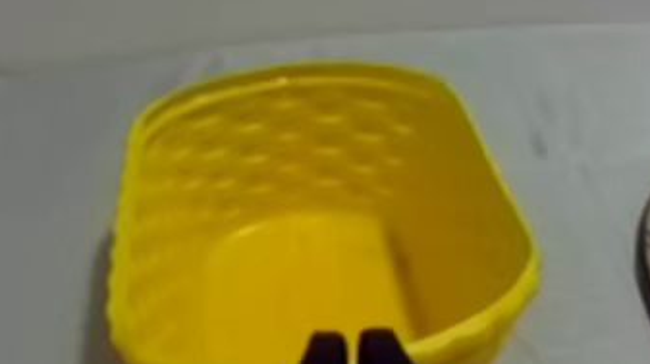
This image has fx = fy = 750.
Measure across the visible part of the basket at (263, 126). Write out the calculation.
Real size: about 19.3 cm
Edge pixels: (108, 284), (520, 210)
Size in the image = sqrt((520 - 108)^2 + (284 - 210)^2) = 419 px
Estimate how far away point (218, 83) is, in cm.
45.4
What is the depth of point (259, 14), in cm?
69.7
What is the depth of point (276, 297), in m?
0.464
